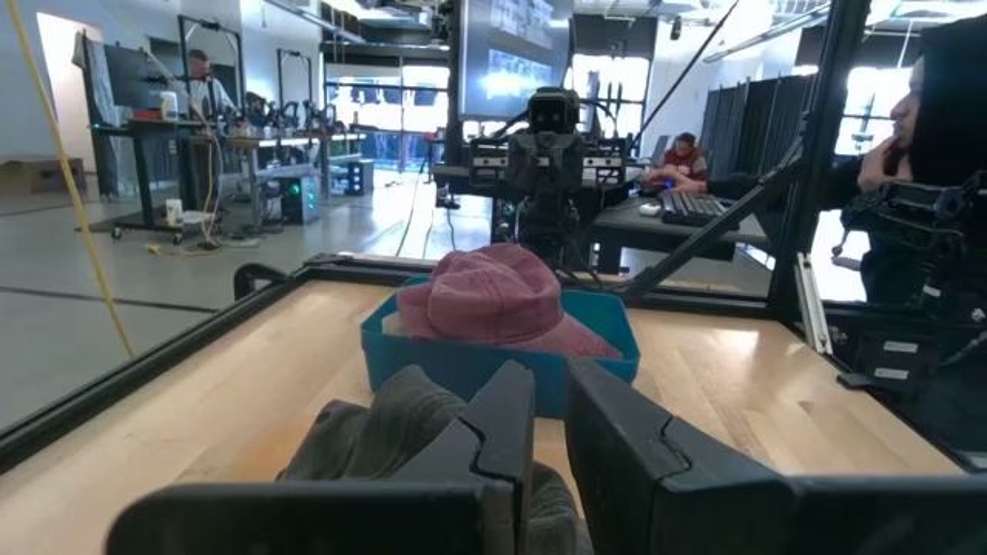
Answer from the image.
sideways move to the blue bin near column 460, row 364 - left by 4.4 centimetres
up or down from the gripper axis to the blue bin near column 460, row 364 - down
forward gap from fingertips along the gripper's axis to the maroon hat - 30.0 centimetres
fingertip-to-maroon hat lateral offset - left by 1.9 centimetres
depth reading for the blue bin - 43.8 centimetres
